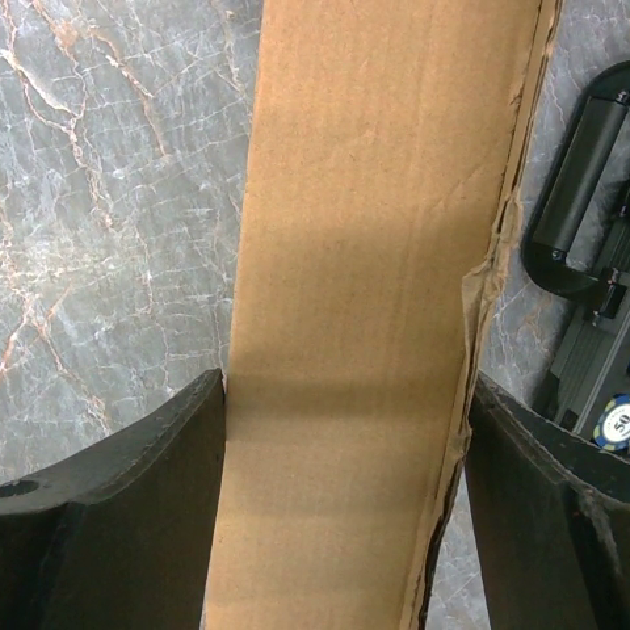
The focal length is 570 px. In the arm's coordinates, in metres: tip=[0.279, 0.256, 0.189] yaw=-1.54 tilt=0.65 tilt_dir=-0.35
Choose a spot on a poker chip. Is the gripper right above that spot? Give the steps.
Poker chip: at (621, 425)
Spot straight below the gripper: (344, 380)
Error right in the image ≈ 0.213 m
Error up in the image ≈ -0.108 m
Image right, in the arm's axes = (cos(yaw), sin(yaw)) = (cos(-1.54), sin(-1.54)) = (0.031, -1.000)
Image up, in the arm's axes = (-sin(yaw), cos(yaw)) = (1.000, 0.031)
Move = error right * image right + error up * image up = 0.213 * (0.031, -1.000) + (-0.108) * (1.000, 0.031) = (-0.101, -0.216) m
New position = tip + move = (0.279, 0.256) + (-0.101, -0.216) = (0.178, 0.040) m
Distance to move = sqrt((-0.101)^2 + (-0.216)^2) = 0.238 m
Lined up (within 0.02 m)? 0.238 >= 0.02, so no
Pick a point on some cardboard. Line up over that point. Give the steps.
Cardboard: at (397, 82)
Spot straight below the gripper: (344, 380)
Error right in the image ≈ 0.010 m
Error up in the image ≈ 0.073 m
Image right, in the arm's axes = (cos(yaw), sin(yaw)) = (cos(-1.54), sin(-1.54)) = (0.031, -1.000)
Image up, in the arm's axes = (-sin(yaw), cos(yaw)) = (1.000, 0.031)
Move = error right * image right + error up * image up = 0.010 * (0.031, -1.000) + 0.073 * (1.000, 0.031) = (0.073, -0.008) m
New position = tip + move = (0.279, 0.256) + (0.073, -0.008) = (0.352, 0.248) m
Distance to move = sqrt(0.073^2 + (-0.008)^2) = 0.073 m
Already lined up (within 0.02 m)? 0.073 >= 0.02, so no
